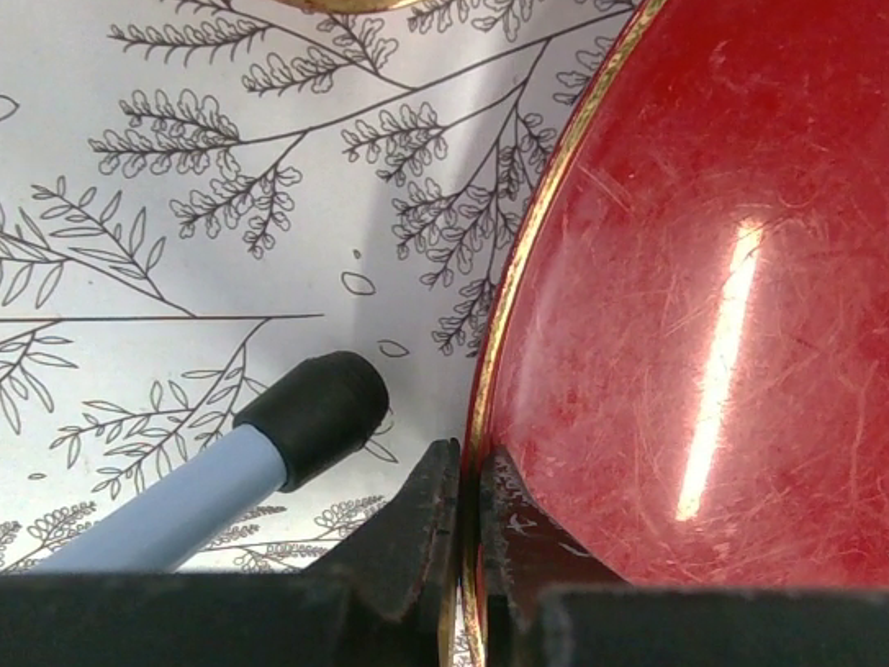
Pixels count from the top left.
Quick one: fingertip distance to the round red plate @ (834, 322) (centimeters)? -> 8.6
